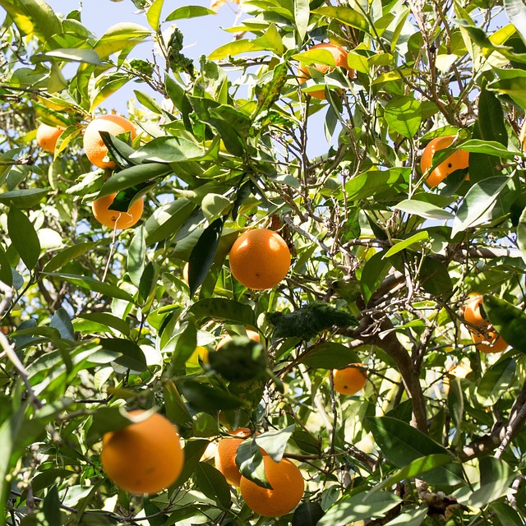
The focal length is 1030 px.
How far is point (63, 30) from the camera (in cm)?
133.9
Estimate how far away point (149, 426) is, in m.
0.85
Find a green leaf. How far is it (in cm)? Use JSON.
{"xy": [412, 449], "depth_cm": 111.3}
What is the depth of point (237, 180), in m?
1.20
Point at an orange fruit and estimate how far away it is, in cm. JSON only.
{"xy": [143, 455], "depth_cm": 84.4}
